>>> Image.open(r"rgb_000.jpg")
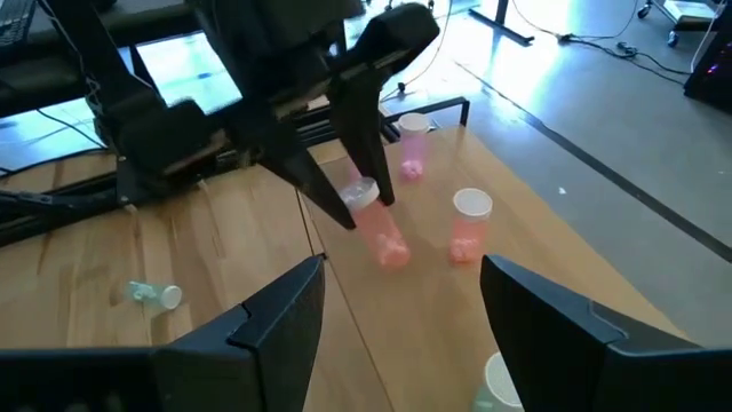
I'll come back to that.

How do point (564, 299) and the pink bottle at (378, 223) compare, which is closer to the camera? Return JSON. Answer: {"value": "point (564, 299)"}
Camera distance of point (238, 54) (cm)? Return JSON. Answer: {"value_cm": 18.2}
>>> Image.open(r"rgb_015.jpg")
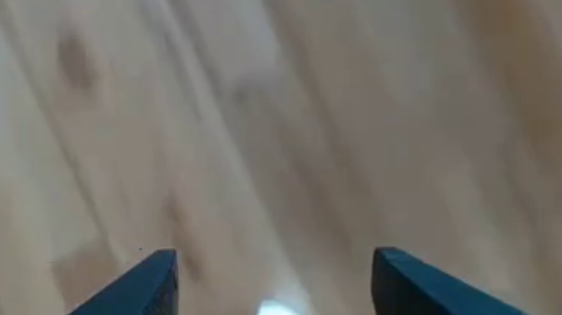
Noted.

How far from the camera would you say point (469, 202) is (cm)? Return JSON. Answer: {"value_cm": 28.4}
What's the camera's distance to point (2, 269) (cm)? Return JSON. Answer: {"value_cm": 30.6}
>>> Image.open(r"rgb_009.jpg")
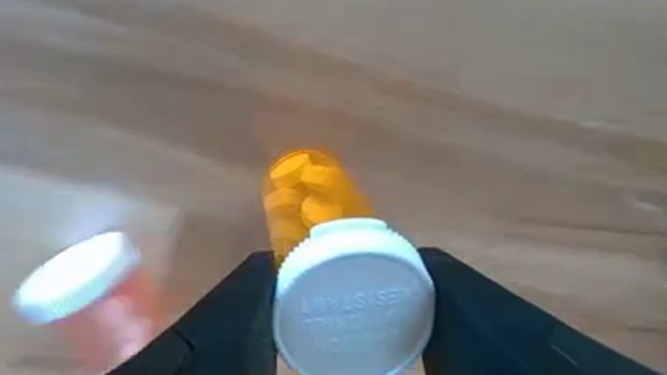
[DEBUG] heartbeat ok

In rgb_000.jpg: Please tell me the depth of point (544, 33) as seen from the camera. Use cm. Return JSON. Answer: {"value_cm": 277.1}
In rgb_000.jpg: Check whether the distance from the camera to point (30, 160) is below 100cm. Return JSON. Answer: {"value": true}
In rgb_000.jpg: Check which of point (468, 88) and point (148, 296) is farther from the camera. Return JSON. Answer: {"value": "point (468, 88)"}
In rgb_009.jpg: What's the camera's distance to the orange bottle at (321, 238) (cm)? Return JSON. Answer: {"value_cm": 9.1}
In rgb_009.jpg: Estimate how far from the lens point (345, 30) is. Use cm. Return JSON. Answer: {"value_cm": 15.0}
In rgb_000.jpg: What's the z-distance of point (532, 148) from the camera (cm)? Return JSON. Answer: {"value_cm": 188.8}
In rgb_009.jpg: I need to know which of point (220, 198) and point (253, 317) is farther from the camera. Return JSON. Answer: {"value": "point (220, 198)"}
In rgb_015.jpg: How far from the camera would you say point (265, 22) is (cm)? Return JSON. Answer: {"value_cm": 29.2}
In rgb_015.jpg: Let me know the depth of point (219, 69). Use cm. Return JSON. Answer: {"value_cm": 29.5}
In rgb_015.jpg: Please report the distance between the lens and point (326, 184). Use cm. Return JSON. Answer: {"value_cm": 29.0}
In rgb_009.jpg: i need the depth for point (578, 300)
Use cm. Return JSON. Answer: {"value_cm": 18.9}
